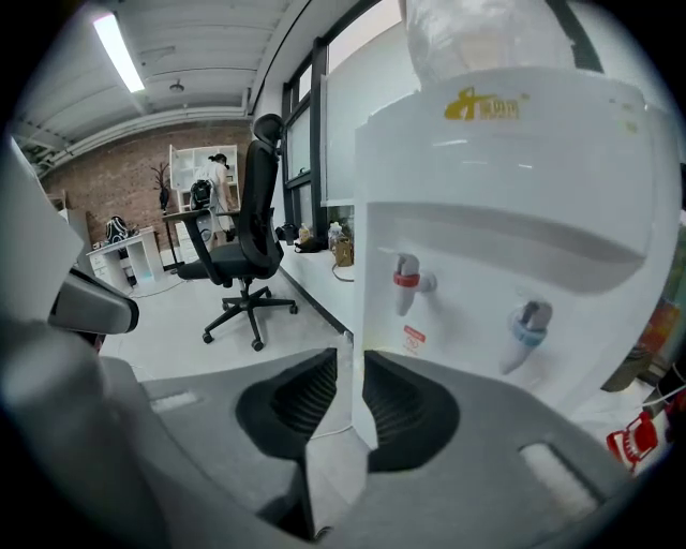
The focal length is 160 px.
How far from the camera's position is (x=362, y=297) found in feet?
0.77

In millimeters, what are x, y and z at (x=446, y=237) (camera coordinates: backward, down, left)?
(-142, -33, -99)

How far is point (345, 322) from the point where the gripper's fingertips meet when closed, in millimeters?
831

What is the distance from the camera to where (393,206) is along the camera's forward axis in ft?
0.53

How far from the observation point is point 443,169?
0.10 meters

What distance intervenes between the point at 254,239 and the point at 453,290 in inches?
33.94

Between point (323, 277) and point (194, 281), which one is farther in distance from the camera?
point (194, 281)

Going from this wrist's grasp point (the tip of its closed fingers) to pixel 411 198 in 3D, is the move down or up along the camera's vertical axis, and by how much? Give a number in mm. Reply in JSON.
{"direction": "up", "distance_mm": 118}

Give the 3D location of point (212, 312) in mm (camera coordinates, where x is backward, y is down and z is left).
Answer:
(-1128, 353, 1121)

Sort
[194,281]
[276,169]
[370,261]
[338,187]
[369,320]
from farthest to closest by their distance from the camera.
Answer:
[194,281] → [338,187] → [276,169] → [369,320] → [370,261]

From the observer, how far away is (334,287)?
90.2 centimetres

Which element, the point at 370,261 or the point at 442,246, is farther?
the point at 370,261

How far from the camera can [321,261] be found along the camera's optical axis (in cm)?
112.1

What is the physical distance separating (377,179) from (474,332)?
0.624 ft

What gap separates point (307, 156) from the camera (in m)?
1.45

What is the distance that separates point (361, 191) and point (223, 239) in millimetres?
2409

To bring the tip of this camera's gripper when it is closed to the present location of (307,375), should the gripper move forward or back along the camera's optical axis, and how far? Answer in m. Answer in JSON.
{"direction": "back", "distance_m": 0.033}

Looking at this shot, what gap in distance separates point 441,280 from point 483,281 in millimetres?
45

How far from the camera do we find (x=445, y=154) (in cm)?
9.6

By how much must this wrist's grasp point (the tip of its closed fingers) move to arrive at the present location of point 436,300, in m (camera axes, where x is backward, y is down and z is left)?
(-0.062, -0.019, -0.111)

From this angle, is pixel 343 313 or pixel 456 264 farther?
pixel 343 313

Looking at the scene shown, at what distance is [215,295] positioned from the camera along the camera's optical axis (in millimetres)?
1379

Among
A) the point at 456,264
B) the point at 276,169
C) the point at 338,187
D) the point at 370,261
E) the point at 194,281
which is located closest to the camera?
the point at 456,264

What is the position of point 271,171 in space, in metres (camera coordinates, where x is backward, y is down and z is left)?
(-0.802, -0.577, 0.423)

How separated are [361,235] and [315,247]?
117.4cm

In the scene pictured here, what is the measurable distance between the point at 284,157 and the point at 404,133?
2.32 m

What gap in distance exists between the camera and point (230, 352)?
79.2 centimetres
